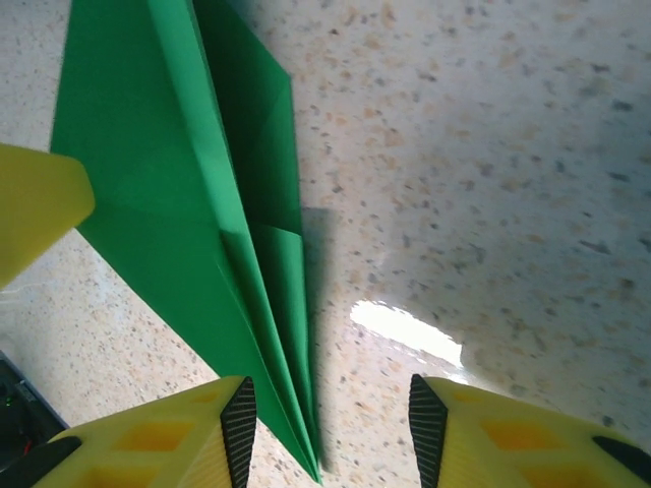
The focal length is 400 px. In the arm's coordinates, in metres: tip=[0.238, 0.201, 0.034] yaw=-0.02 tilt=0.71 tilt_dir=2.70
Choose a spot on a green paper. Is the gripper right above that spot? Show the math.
Green paper: at (136, 117)
Going straight down, the gripper lands at: (393, 352)
Error right in the picture: about -0.079 m
Error up in the picture: about 0.070 m
Picture right, in the arm's axes = (cos(yaw), sin(yaw)) = (cos(-0.02), sin(-0.02)) = (1.000, -0.020)
Picture up, in the arm's axes = (-sin(yaw), cos(yaw)) = (0.020, 1.000)
Move = error right * picture right + error up * picture up = -0.079 * (1.000, -0.020) + 0.070 * (0.020, 1.000) = (-0.078, 0.072) m
Target = tip + move = (0.238, 0.201) + (-0.078, 0.072) = (0.160, 0.273) m
Length of the move = sqrt((-0.078)^2 + 0.072^2) = 0.106 m
Lined up (within 0.02 m)? 0.106 >= 0.02, so no
